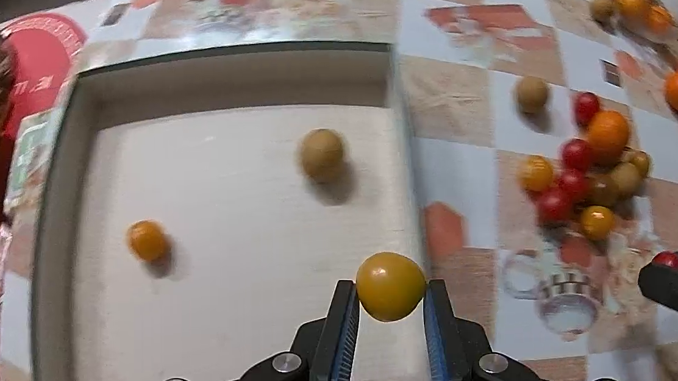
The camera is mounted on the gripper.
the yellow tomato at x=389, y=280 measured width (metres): 0.022
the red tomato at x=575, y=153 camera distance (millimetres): 218
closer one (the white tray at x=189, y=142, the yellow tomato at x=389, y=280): yellow tomato
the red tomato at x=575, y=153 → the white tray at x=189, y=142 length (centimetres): 23.8
